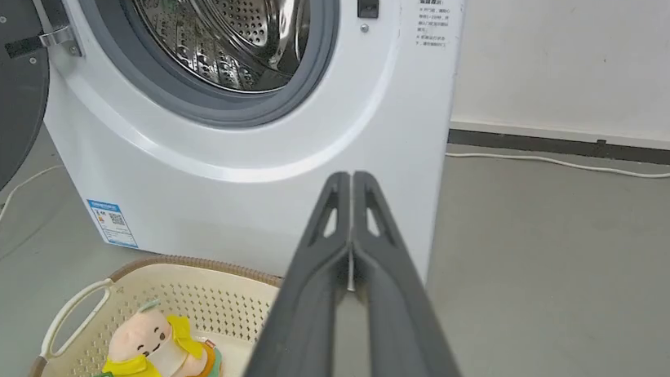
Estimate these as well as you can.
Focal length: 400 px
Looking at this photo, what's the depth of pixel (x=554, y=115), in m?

0.935

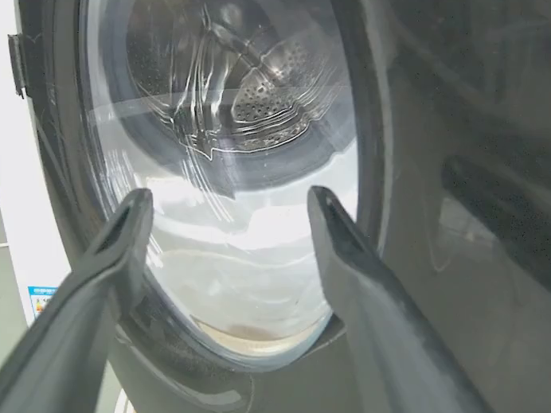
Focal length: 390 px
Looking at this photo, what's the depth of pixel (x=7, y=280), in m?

0.711

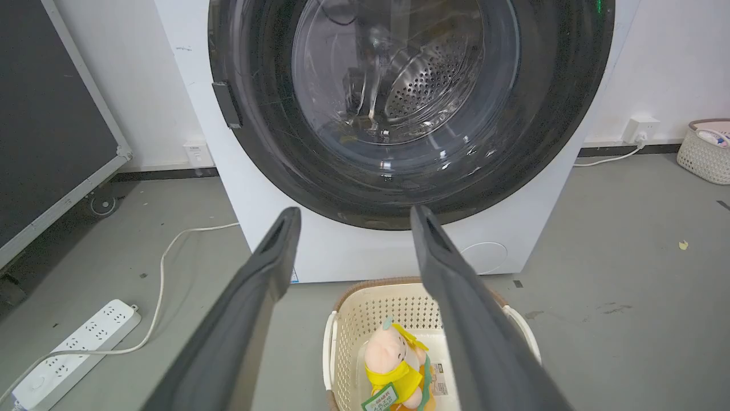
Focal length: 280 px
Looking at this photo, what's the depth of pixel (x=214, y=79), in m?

0.343

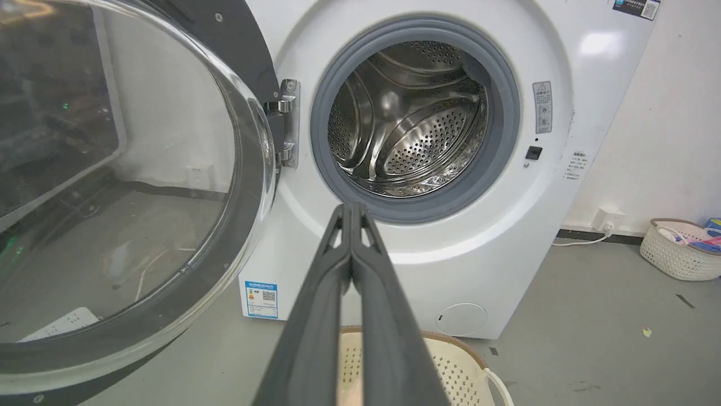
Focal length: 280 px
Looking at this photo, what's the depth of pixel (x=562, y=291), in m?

0.858

